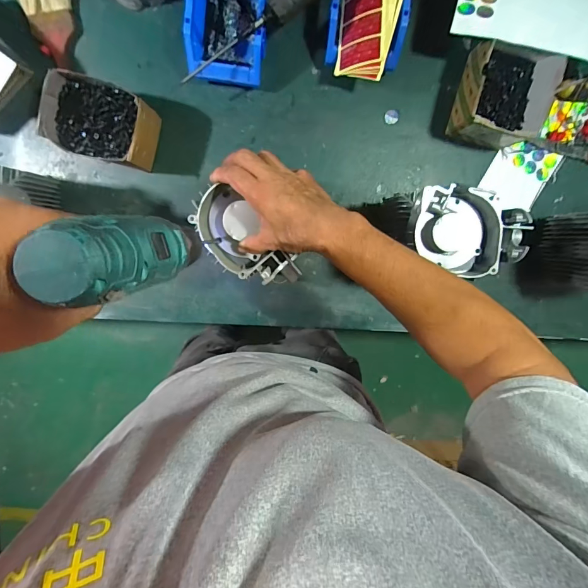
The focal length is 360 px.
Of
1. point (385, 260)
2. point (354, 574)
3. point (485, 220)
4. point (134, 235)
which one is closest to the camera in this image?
point (354, 574)

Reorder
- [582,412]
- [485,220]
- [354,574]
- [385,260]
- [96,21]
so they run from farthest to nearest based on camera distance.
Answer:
1. [96,21]
2. [485,220]
3. [385,260]
4. [582,412]
5. [354,574]

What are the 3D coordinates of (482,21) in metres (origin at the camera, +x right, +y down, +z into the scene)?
(0.271, -0.391, 0.517)

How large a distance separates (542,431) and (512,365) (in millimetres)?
72

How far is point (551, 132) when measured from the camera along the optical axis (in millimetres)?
633

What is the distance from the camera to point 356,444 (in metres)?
0.230

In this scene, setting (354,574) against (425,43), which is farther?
(425,43)

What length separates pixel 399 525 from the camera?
0.606 ft

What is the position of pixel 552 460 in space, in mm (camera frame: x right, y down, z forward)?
(160, 103, 223)

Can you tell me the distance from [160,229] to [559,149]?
2.378 ft

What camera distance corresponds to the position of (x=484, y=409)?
294 mm

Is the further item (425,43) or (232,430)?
(425,43)

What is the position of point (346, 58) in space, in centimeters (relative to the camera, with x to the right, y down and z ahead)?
(8.1, -36.0, 55.1)

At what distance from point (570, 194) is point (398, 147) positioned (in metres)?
0.335

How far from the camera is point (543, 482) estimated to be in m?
0.216

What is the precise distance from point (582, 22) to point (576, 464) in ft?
1.978

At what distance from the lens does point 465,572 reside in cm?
16.3

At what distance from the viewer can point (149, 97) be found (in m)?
0.618

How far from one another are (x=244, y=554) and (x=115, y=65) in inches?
28.39

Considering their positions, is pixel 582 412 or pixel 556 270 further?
pixel 556 270

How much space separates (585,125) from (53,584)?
881mm

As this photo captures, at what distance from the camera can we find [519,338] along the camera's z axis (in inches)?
12.49

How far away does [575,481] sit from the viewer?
0.207m
